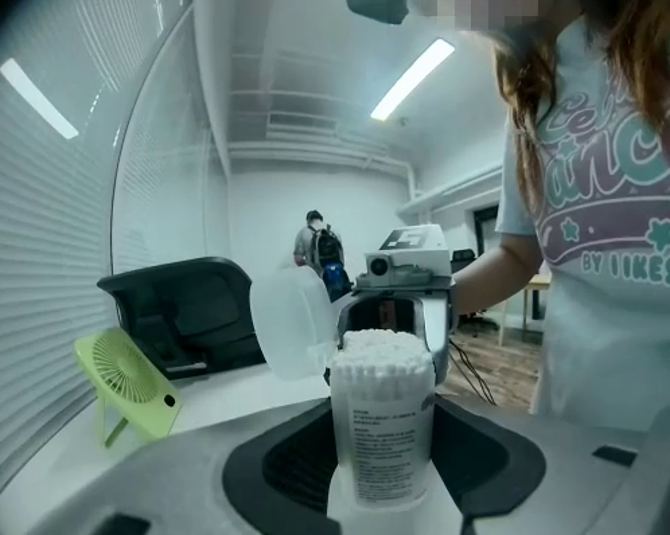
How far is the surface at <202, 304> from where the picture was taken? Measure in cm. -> 35.8 cm.
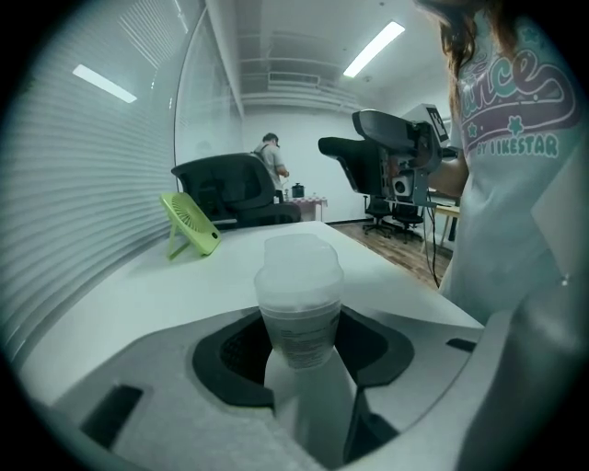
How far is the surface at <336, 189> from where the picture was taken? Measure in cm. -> 297.8 cm.
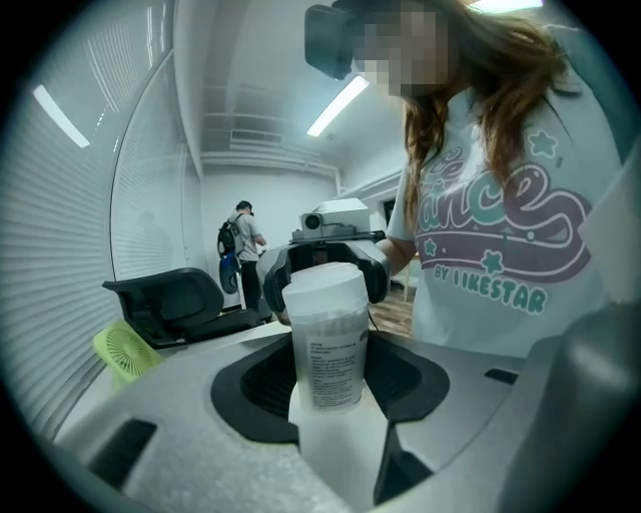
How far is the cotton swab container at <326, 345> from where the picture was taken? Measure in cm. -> 6.9 cm.
